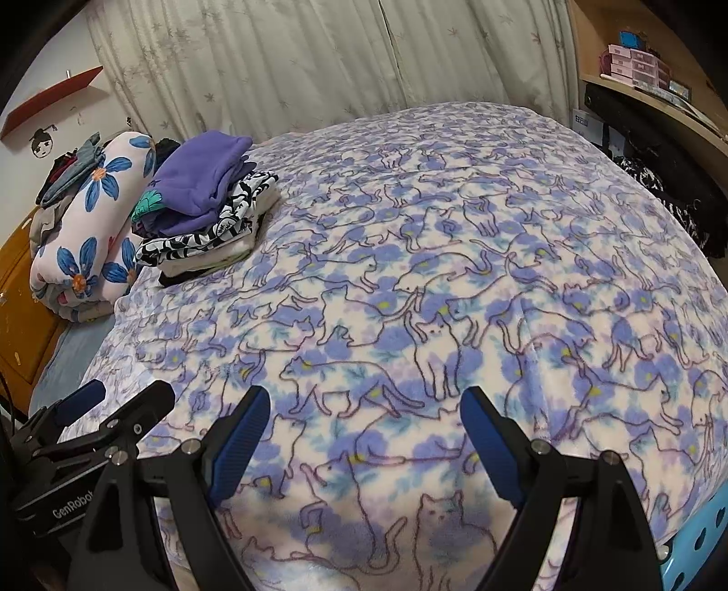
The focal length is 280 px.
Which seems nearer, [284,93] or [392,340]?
[392,340]

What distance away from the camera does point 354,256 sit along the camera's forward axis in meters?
0.43

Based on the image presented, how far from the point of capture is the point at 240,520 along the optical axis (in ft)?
0.63

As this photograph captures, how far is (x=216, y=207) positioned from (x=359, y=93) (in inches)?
42.40

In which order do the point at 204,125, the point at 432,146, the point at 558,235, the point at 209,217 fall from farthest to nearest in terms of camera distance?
1. the point at 204,125
2. the point at 432,146
3. the point at 209,217
4. the point at 558,235

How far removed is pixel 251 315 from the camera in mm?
400

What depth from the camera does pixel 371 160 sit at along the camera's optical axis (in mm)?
652

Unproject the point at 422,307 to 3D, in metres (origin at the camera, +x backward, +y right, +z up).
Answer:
(-0.341, 0.071, 0.006)

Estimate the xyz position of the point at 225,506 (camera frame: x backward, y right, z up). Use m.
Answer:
(-0.202, -0.138, -0.193)

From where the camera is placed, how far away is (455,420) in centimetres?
23.7

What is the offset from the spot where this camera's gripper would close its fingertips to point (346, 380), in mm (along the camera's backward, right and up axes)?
(-166, -20, -37)

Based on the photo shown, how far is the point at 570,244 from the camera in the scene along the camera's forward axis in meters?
0.34

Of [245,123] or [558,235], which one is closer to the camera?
[558,235]

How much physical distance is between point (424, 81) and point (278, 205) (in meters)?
1.01

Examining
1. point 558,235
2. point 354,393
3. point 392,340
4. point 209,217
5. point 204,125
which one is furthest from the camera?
point 204,125

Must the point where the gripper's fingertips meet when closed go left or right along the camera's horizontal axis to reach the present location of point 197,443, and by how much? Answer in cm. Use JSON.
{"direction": "left", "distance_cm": 5.8}

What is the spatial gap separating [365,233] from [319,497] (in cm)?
40.0

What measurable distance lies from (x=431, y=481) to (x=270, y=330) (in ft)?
0.92

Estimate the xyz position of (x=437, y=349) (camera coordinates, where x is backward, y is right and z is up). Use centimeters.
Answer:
(-29.6, 8.0, -4.1)

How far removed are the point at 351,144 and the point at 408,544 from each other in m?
0.95

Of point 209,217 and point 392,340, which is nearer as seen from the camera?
point 392,340

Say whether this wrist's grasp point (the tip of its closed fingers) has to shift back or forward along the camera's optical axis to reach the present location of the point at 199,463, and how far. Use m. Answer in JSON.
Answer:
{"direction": "back", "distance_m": 0.060}

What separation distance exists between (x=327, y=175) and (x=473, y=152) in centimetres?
38.0

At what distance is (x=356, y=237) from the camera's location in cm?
46.6

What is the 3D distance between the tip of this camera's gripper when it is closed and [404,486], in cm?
13.6

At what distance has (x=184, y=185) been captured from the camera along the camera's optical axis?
431 millimetres

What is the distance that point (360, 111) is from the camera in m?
1.11
